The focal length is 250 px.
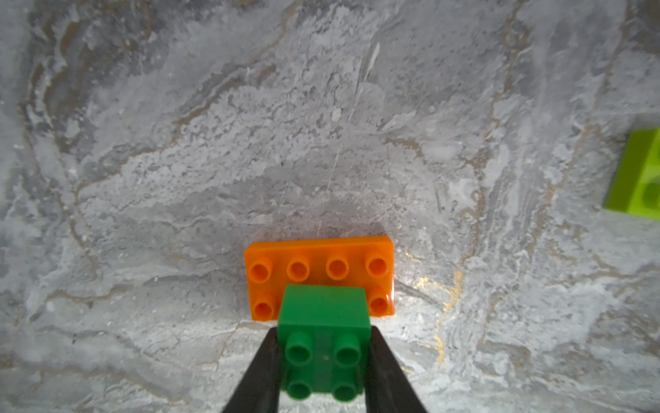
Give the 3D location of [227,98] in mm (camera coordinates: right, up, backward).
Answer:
(-43, 42, -102)

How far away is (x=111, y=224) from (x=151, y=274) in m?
0.028

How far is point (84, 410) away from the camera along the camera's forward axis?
5.12 inches

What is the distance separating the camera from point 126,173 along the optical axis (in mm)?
108

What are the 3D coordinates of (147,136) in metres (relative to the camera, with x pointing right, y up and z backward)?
(-0.080, 0.029, -0.105)

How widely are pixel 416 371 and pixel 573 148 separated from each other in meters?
0.116

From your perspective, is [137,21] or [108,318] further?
[108,318]

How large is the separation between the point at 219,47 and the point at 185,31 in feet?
0.049

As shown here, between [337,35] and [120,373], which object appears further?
[120,373]

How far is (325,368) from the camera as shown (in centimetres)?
8.3

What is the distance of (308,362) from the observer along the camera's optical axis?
79 mm

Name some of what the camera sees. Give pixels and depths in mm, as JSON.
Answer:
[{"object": "long brick", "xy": [320, 261], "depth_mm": 102}]

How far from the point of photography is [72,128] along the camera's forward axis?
0.345 ft

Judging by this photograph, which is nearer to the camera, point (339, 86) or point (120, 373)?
point (339, 86)

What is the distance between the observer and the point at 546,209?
0.356 ft

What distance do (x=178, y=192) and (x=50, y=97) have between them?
6.6 centimetres

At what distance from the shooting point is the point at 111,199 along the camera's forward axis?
0.110m

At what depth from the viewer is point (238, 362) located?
0.124 meters
